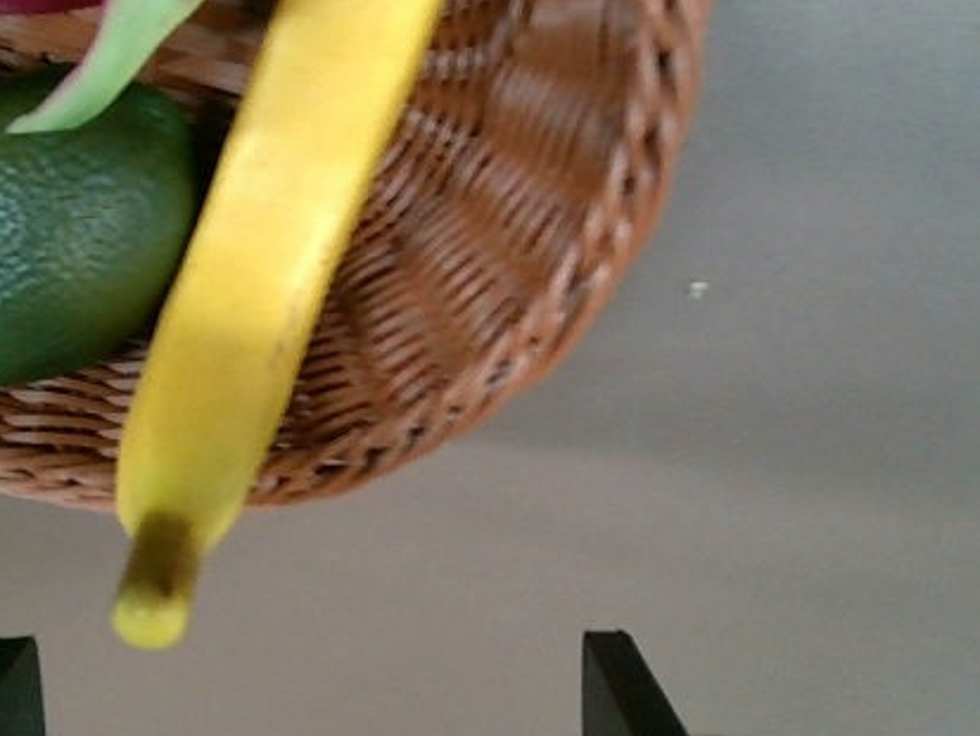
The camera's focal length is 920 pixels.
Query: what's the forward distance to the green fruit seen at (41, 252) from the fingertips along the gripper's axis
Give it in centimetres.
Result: The green fruit seen at (41, 252) is 4.2 cm ahead.
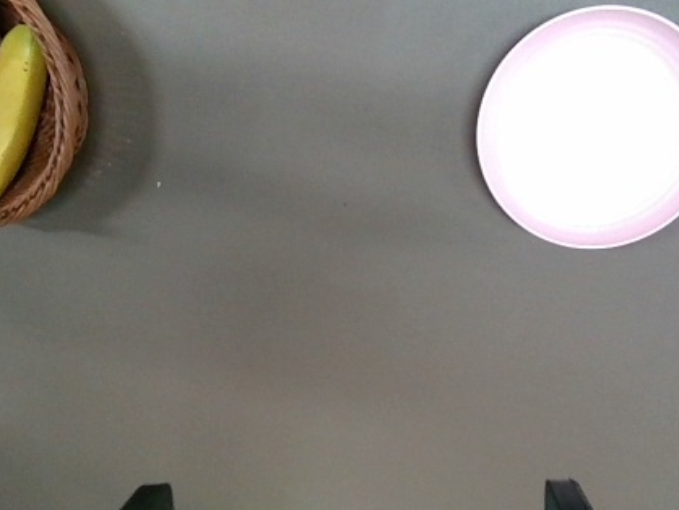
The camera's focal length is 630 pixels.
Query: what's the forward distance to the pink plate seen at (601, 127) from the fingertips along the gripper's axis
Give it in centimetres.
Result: The pink plate seen at (601, 127) is 37.1 cm ahead.
